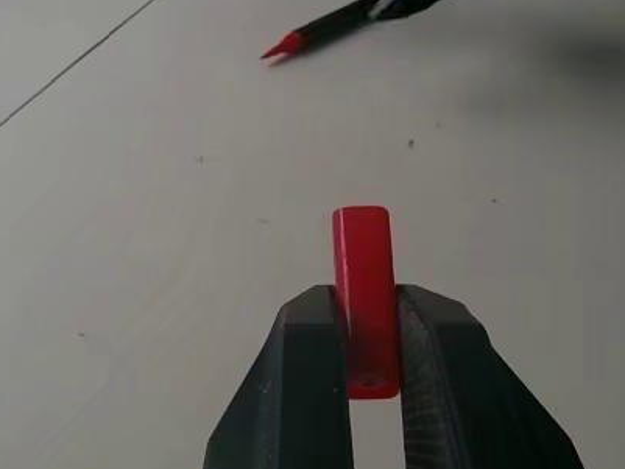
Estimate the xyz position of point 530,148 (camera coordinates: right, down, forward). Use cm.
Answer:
(10.8, -4.2, 30.8)

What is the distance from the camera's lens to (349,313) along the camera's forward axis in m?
0.096

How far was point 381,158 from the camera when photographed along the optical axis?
296 millimetres

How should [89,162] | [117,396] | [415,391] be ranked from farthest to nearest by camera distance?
1. [89,162]
2. [117,396]
3. [415,391]

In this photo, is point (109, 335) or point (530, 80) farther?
point (530, 80)

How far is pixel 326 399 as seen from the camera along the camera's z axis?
6.7cm

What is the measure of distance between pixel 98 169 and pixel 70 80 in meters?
0.069

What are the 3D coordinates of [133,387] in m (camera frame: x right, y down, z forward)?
(-0.062, 0.053, 0.209)

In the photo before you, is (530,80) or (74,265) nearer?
(74,265)

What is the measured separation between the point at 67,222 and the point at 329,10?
0.682 ft

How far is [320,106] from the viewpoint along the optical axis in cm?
31.7

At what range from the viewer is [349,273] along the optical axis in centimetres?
10.0

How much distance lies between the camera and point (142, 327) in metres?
0.225

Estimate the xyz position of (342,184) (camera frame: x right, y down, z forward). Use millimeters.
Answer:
(13, -22, 283)

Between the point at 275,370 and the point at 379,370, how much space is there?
0.026m

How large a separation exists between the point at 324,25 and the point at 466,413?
317mm

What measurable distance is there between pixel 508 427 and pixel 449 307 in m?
0.022

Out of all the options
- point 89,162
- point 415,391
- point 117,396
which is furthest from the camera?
point 89,162

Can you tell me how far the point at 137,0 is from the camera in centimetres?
36.6

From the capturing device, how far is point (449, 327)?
7.8 cm

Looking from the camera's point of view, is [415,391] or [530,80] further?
[530,80]

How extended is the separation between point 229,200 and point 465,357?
0.208m

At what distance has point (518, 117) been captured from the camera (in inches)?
12.68
